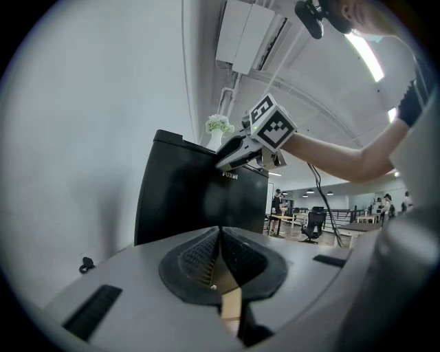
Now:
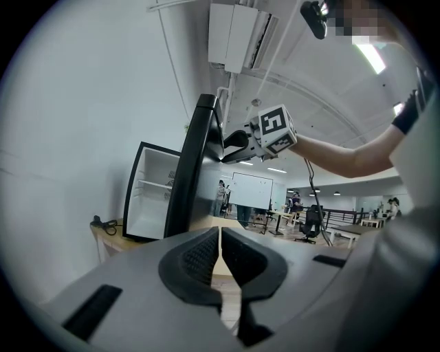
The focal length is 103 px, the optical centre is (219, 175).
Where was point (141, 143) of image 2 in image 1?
[163, 134]
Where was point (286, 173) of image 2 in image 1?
[281, 176]
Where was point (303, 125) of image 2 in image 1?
[300, 129]
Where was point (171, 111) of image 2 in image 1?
[177, 107]
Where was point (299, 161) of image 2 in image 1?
[294, 164]
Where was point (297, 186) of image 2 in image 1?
[292, 188]
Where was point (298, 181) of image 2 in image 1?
[292, 183]
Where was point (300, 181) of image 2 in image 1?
[295, 184]
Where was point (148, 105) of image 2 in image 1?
[156, 92]
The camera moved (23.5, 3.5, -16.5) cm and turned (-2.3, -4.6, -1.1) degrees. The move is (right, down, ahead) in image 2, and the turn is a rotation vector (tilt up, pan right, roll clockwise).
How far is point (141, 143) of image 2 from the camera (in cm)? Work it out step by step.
In image 1: (163, 134)
Lens distortion: too large to triangulate
Estimated depth ~ 39.3 cm
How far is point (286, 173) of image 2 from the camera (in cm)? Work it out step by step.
In image 1: (281, 176)
Lens distortion: too large to triangulate
Estimated depth ~ 514.6 cm
